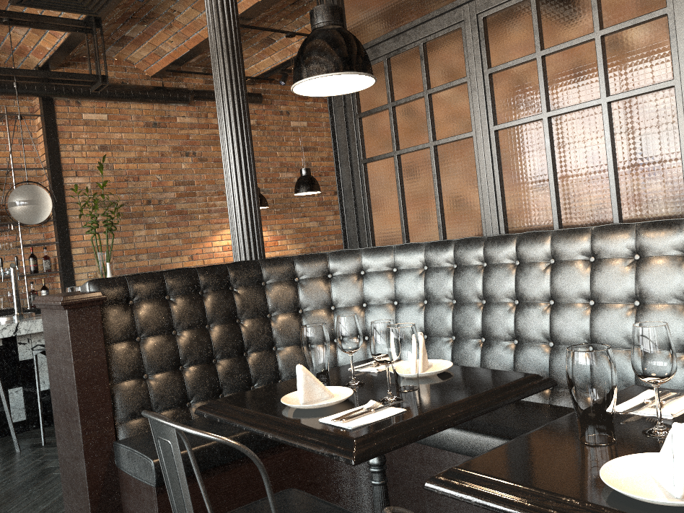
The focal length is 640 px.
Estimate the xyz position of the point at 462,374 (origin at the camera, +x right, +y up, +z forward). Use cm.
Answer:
(41, -40, 219)

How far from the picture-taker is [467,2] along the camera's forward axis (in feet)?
11.3

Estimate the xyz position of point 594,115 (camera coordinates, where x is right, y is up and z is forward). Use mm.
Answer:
(1176, 654, 2974)

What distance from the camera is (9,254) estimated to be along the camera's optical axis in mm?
7067

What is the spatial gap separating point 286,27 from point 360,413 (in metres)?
6.06

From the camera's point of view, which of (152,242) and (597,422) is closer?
(597,422)

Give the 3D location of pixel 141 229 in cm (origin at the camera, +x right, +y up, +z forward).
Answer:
(-238, 33, 761)

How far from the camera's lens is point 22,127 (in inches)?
284

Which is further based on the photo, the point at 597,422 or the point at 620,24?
the point at 620,24

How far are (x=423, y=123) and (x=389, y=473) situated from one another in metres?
2.03

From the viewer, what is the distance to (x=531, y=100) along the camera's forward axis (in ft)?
10.6

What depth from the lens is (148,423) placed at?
2889 millimetres

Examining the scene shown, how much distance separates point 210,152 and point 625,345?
664 centimetres

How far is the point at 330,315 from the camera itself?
11.2 ft

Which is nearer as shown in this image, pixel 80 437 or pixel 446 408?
pixel 446 408

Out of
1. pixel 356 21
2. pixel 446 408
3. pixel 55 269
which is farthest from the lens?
pixel 55 269

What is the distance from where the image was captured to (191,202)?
8.03m

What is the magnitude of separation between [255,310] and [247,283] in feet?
0.49

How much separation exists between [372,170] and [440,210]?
2.13 ft

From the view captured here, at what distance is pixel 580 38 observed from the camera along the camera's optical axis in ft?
9.75

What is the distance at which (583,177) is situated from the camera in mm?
3050

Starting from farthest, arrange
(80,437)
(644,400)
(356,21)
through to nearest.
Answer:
(356,21)
(80,437)
(644,400)

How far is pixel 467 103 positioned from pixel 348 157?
3.34 ft
